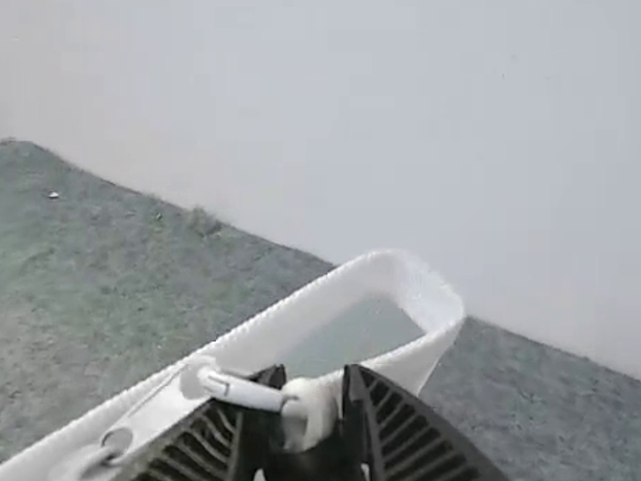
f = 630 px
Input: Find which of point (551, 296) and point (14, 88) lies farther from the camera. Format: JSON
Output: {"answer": "point (14, 88)"}
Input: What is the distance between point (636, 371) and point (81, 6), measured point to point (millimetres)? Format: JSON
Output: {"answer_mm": 497}
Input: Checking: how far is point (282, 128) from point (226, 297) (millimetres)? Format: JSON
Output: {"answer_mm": 132}
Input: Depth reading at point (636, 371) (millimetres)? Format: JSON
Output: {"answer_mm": 412}
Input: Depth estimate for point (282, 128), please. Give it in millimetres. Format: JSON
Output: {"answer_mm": 470}
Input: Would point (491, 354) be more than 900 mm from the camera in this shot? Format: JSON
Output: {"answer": false}
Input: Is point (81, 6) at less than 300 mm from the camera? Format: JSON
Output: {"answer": false}
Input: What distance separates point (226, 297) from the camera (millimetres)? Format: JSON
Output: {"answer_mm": 471}
